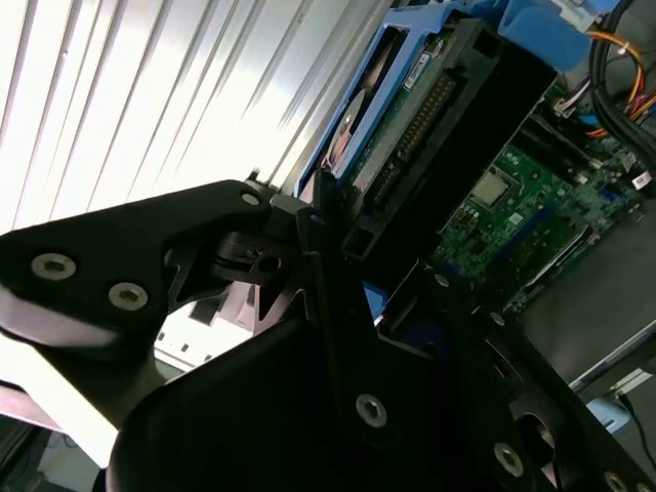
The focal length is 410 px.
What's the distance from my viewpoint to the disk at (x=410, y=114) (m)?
Somewhere near 0.114 m.
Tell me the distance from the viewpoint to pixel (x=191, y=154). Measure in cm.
Its depth is about 47.9 cm.
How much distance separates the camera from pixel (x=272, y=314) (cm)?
Looks like 10.6 cm.
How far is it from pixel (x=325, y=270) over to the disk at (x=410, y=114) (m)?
Best guess: 0.052 m.
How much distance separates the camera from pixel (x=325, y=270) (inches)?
That's 3.8 in.
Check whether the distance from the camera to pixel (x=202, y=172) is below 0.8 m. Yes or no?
yes
